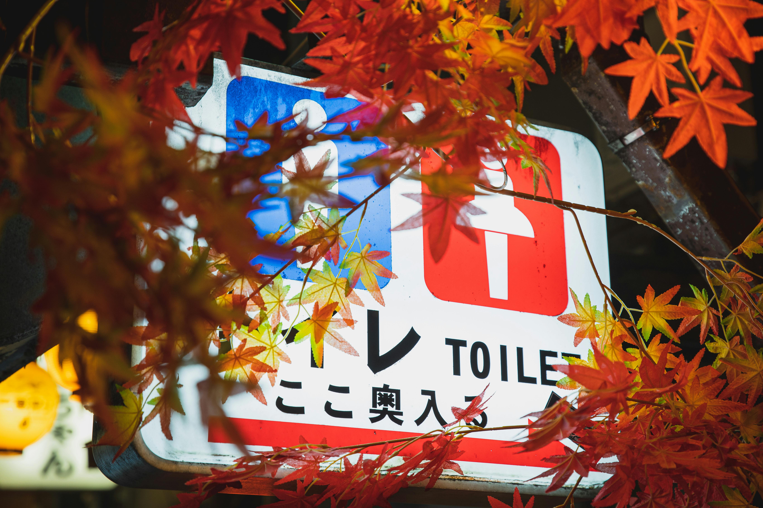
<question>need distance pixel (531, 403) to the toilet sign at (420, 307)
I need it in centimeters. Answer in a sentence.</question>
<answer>Measured in 3D, the distance from pixel (531, 403) to the toilet sign at (420, 307) is 17.8 cm.</answer>
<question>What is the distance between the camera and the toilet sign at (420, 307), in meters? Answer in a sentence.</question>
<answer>The toilet sign at (420, 307) lies at roughly 0.978 m from the camera.</answer>
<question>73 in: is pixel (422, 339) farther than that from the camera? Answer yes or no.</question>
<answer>no</answer>
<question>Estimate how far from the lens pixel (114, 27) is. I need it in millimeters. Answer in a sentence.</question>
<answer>Pixel (114, 27) appears at a camera distance of 717 mm.</answer>
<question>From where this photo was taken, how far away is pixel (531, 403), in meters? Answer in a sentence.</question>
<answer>Looking through the camera, pixel (531, 403) is about 0.995 m away.</answer>
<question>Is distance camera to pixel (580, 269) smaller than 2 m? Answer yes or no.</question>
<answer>yes</answer>
